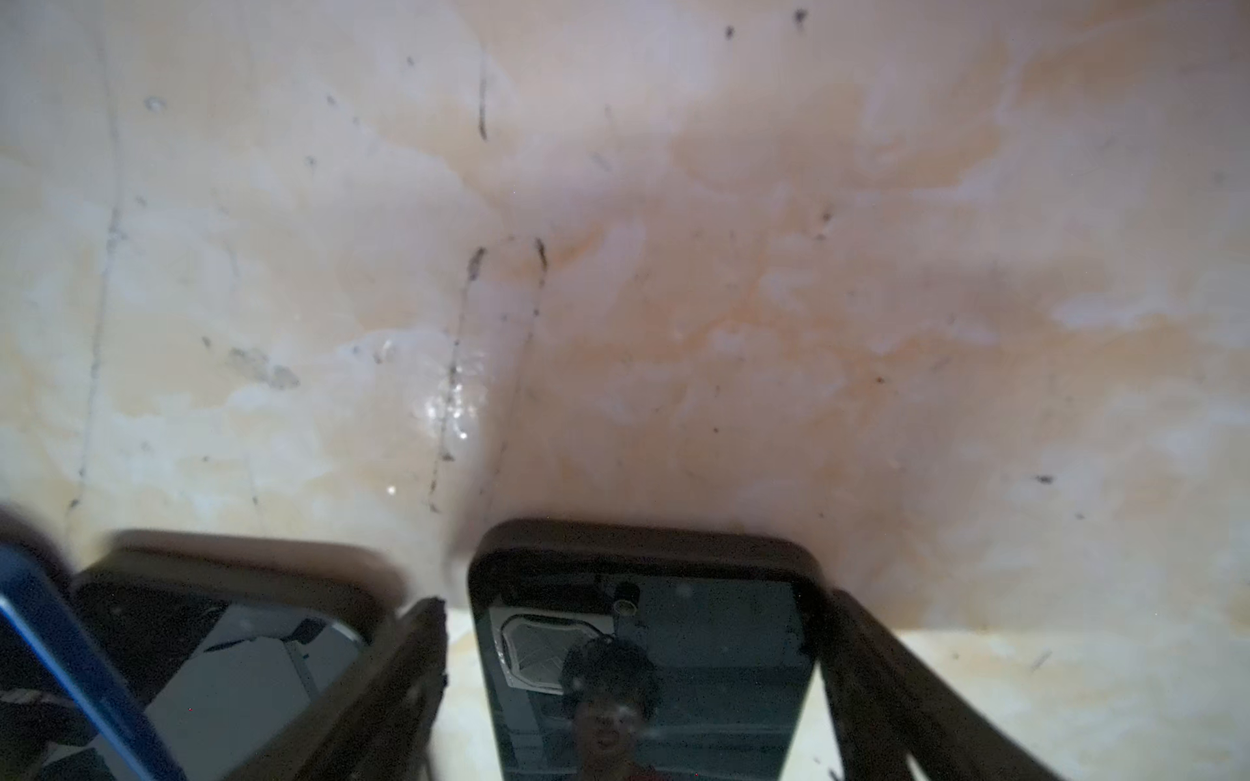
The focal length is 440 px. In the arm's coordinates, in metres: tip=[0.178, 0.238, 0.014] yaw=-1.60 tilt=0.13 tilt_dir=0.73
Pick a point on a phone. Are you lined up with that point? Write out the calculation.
Phone: pixel (643, 675)
Where the gripper would land: (628, 631)
Gap right in the picture ≈ 0.003 m
Gap up in the picture ≈ -0.008 m
Picture right, in the arm's axes = (cos(yaw), sin(yaw)) = (cos(-1.60), sin(-1.60)) = (-0.029, -1.000)
Picture up, in the arm's axes = (-sin(yaw), cos(yaw)) = (1.000, -0.029)
Move = gap right * picture right + gap up * picture up = 0.003 * (-0.029, -1.000) + (-0.008) * (1.000, -0.029) = (-0.008, -0.003) m
Target = tip + move = (0.178, 0.238) + (-0.008, -0.003) = (0.170, 0.235) m
Distance to move = sqrt((-0.008)^2 + (-0.003)^2) = 0.009 m
Lined up (within 0.02 m)? 0.009 < 0.02, so yes
